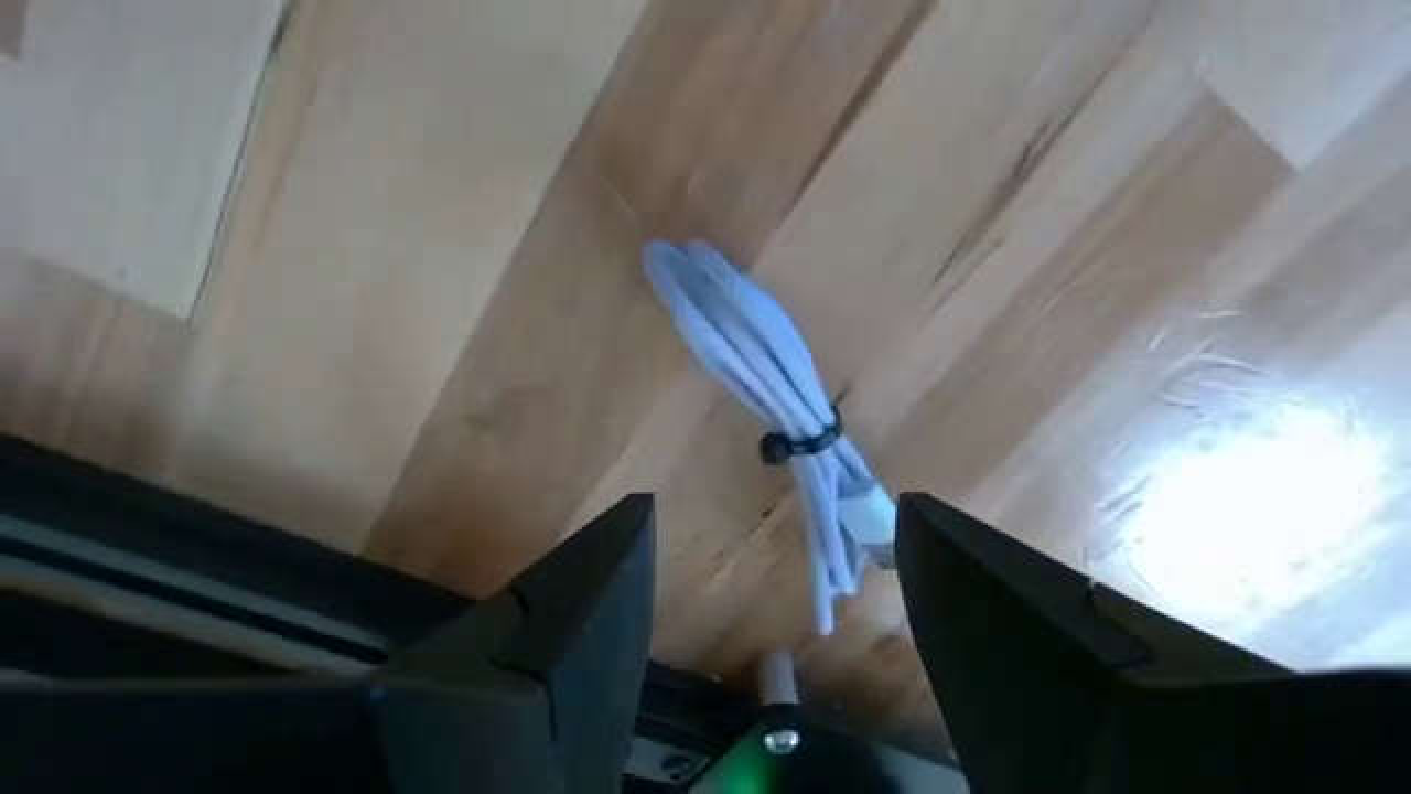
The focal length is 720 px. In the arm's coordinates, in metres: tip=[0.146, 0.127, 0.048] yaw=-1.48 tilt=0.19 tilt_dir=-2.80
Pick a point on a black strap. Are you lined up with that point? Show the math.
Black strap: at (781, 448)
Spot straight below the gripper: (762, 379)
Error right in the image ≈ 0.006 m
Error up in the image ≈ -0.022 m
Image right, in the arm's axes = (cos(yaw), sin(yaw)) = (cos(-1.48), sin(-1.48)) = (0.091, -0.996)
Image up, in the arm's axes = (-sin(yaw), cos(yaw)) = (0.996, 0.091)
Move = error right × image right + error up × image up = 0.006 × (0.091, -0.996) + (-0.022) × (0.996, 0.091) = (-0.021, -0.008) m
Goal = tip + move = (0.146, 0.127) + (-0.021, -0.008) = (0.125, 0.119) m
Distance to move = √((-0.021)² + (-0.008)²) = 0.022 m
Lined up (within 0.02 m)? 0.022 ≥ 0.02, so no
